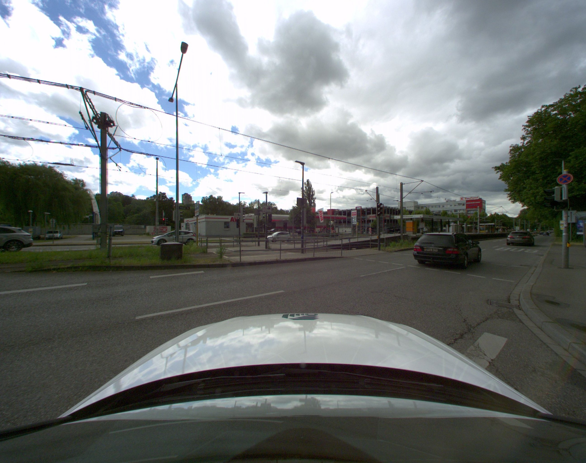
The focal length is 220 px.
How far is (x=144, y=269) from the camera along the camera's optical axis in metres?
7.69

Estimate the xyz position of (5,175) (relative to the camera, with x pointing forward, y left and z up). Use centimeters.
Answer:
(3667, 4870, 909)

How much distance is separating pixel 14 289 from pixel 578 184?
46.3 meters

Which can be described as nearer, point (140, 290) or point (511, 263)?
point (140, 290)

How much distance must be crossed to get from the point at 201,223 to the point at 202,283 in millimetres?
44494

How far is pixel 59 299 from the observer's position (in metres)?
4.66

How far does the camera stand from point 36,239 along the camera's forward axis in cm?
1515

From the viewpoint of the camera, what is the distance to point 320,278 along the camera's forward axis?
6871 mm

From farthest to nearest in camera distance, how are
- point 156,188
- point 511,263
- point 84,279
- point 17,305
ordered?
point 156,188, point 511,263, point 84,279, point 17,305

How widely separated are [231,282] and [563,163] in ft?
143

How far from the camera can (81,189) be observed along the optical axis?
146 feet

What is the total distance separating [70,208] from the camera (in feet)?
138

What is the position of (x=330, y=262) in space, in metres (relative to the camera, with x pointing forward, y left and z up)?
(10.13, -1.56, -1.46)

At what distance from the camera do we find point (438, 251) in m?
8.55

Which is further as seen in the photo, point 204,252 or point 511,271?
point 204,252

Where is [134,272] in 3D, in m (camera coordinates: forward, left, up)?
(7.25, 5.37, -1.40)

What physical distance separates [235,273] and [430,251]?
7.53 m

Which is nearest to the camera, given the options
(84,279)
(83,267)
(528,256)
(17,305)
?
(17,305)

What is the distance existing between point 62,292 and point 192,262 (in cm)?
381

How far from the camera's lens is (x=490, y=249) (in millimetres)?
17073

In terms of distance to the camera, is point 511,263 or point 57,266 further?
point 511,263

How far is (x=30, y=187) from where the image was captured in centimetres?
3800

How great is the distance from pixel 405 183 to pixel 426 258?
20423mm
